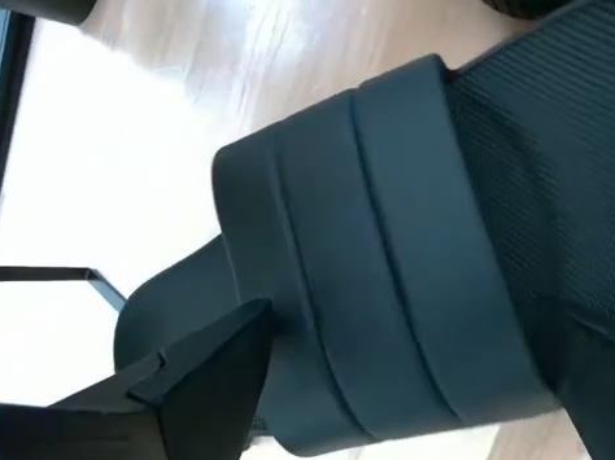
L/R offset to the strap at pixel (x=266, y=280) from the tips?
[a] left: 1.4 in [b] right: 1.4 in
[a]

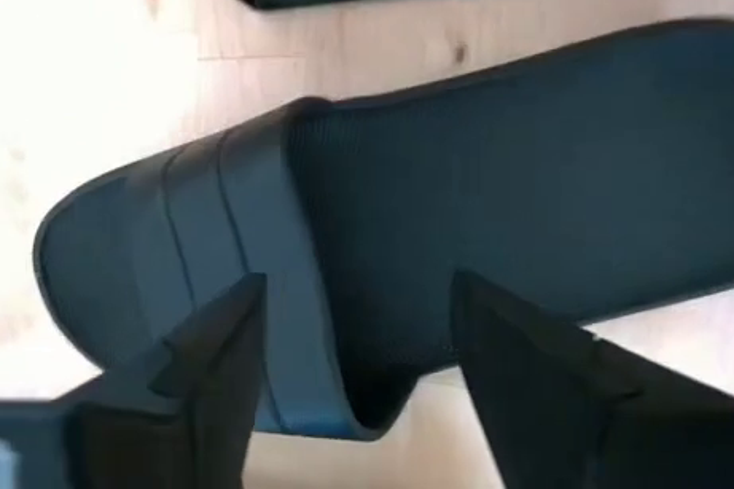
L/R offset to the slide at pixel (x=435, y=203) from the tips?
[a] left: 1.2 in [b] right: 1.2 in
[b]

